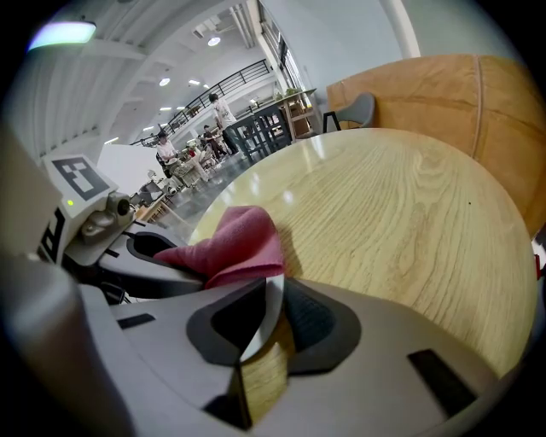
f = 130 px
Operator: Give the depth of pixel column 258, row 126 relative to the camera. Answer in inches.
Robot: About 83.8 in.
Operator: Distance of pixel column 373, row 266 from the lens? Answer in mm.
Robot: Roughly 85 mm.
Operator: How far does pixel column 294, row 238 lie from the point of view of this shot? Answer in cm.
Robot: 14.0 cm, roughly.
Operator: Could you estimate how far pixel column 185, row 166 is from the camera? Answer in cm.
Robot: Somewhere near 252.8 cm.
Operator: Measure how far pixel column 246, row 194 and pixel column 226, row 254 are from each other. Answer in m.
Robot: Looks like 0.168 m.
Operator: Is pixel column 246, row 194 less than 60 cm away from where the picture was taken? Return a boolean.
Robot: true
